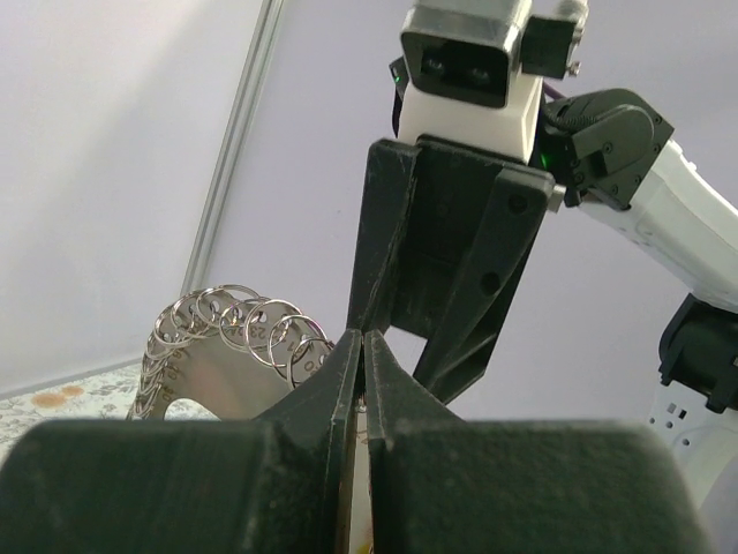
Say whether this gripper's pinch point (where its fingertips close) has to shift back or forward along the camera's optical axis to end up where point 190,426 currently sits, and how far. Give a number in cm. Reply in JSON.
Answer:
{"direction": "back", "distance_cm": 11.5}

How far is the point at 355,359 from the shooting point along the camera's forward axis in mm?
118

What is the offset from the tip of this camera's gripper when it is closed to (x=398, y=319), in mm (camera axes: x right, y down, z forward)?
(18, 1, 88)

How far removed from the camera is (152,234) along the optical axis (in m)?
0.792

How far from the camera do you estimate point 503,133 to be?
183 mm

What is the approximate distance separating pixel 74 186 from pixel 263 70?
41.9cm

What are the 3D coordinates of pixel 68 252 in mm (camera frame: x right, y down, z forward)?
(-445, -45, 652)

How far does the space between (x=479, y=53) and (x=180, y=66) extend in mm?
713

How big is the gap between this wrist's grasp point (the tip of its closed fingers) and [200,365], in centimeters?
6.3

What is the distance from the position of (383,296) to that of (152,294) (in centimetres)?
76.9

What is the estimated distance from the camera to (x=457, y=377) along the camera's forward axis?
0.212 meters

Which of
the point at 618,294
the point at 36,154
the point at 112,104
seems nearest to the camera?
the point at 36,154

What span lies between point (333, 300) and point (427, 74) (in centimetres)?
68.4

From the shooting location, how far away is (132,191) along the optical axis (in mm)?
717

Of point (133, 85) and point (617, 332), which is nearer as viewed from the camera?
point (133, 85)

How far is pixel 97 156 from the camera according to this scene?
2.103 feet

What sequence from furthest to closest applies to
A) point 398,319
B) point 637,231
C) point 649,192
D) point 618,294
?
1. point 618,294
2. point 637,231
3. point 649,192
4. point 398,319

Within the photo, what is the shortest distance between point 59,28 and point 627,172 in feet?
2.113

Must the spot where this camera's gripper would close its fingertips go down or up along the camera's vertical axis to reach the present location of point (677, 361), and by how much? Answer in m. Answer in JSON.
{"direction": "down", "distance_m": 0.051}

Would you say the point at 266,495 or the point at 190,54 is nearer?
the point at 266,495

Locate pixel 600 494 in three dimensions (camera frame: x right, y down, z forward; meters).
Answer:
(0.016, 0.015, 0.031)

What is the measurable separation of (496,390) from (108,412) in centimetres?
60.7

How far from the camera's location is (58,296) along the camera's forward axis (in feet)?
2.173

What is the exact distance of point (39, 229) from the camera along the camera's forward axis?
602 mm

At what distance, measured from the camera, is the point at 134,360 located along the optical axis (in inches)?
32.56

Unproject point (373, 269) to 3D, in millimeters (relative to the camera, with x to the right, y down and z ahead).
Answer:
(0, -6, 191)

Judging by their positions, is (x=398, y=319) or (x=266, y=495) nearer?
(x=266, y=495)
